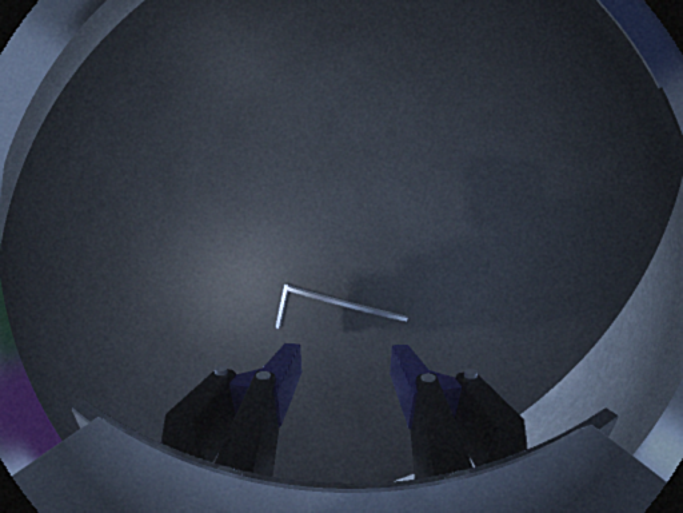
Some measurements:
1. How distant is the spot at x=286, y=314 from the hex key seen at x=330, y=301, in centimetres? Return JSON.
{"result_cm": 3.0}
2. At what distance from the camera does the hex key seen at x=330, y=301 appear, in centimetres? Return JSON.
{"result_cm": 14.2}
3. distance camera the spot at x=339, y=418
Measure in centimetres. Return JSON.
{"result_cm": 15.0}
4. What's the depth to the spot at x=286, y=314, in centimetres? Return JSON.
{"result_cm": 14.7}
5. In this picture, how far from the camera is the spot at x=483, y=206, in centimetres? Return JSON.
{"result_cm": 13.8}
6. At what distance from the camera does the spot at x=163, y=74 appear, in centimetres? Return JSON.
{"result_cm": 14.3}
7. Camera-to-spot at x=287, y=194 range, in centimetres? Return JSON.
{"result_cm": 14.4}
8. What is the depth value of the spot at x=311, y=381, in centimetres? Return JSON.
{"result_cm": 14.9}
